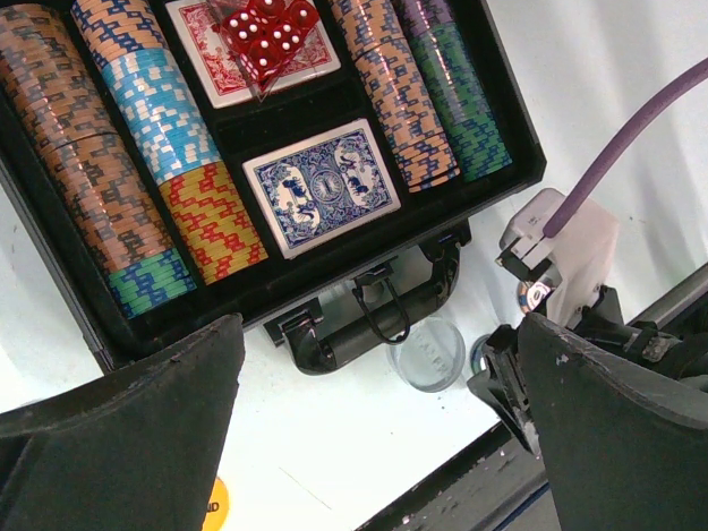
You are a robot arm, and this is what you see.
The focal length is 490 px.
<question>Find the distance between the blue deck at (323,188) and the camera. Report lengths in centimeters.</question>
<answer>about 31.9 cm</answer>
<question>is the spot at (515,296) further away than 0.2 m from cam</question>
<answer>yes</answer>
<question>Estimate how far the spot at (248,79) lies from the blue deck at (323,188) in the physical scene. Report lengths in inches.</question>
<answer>about 3.1 in</answer>
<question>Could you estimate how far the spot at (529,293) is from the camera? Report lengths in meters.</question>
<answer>about 0.254 m</answer>
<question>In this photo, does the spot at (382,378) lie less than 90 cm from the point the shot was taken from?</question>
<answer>yes</answer>
